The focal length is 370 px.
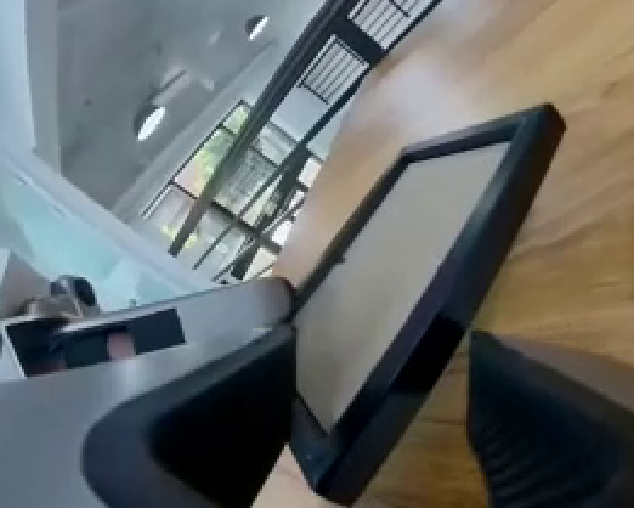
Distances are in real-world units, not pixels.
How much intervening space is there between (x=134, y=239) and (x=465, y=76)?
2.49 metres

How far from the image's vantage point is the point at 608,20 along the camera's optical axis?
176 mm

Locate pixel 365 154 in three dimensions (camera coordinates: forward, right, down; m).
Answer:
(0.512, 0.069, -0.142)

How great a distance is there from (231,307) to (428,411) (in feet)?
0.36

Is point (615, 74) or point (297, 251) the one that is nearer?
point (615, 74)

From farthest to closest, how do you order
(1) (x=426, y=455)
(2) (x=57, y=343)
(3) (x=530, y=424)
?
(1) (x=426, y=455)
(2) (x=57, y=343)
(3) (x=530, y=424)

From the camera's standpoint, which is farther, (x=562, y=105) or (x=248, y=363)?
(x=562, y=105)

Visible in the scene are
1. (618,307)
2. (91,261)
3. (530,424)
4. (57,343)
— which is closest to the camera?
(530,424)

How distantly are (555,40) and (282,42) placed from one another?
6591 millimetres

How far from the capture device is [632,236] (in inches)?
4.84

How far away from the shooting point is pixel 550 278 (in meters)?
0.15

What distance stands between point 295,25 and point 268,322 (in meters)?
6.61

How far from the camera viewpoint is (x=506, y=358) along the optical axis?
0.266ft

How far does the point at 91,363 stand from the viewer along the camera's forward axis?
152mm

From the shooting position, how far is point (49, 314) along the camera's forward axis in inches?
5.92

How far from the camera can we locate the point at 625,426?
1.92 inches

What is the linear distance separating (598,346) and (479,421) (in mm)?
70

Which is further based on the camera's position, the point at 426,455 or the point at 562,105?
the point at 562,105

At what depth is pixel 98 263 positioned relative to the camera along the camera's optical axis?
2.66 metres

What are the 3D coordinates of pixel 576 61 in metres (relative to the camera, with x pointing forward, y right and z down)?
(0.194, 0.183, -0.128)

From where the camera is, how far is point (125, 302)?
3.06 meters

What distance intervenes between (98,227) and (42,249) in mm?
970

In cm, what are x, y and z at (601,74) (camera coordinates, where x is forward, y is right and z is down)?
(17.0, 18.0, -10.6)
